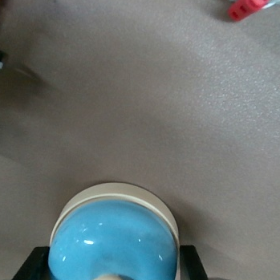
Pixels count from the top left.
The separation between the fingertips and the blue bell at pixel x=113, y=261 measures 4.5 cm.
